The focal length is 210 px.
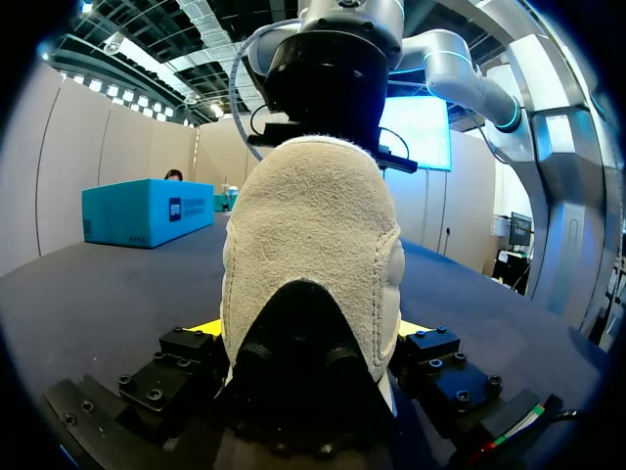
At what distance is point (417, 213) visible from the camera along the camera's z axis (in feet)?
6.589

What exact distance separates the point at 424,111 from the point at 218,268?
1.805m

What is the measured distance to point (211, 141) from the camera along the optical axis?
2284 mm

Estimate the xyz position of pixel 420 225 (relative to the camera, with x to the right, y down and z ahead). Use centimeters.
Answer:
(117.9, -15.3, 202.1)

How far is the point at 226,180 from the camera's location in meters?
2.342

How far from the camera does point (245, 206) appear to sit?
0.062 m

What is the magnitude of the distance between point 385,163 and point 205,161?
2815 mm

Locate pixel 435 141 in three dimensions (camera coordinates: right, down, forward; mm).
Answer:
(968, -764, 1263)

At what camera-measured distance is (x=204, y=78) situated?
3604 millimetres

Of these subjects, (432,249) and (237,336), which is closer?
(237,336)

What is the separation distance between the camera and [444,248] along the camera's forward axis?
6.922 ft

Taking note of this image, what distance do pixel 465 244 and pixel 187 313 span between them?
2774mm

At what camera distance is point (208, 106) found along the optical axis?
452.0 cm

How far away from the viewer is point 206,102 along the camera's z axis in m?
4.414

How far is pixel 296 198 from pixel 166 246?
0.421 meters

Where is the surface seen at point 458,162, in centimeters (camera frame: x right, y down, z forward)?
(176.7, -93.4, 189.7)

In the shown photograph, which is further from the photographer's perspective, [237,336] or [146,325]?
[146,325]

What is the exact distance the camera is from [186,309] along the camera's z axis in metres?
0.162

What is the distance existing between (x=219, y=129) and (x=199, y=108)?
388.6 cm

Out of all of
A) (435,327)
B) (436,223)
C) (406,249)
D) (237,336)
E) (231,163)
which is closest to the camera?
(237,336)

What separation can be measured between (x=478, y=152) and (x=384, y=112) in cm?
153.0

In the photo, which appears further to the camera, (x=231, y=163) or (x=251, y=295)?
(x=231, y=163)

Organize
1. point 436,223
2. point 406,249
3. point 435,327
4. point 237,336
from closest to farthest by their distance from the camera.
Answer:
point 237,336
point 435,327
point 406,249
point 436,223
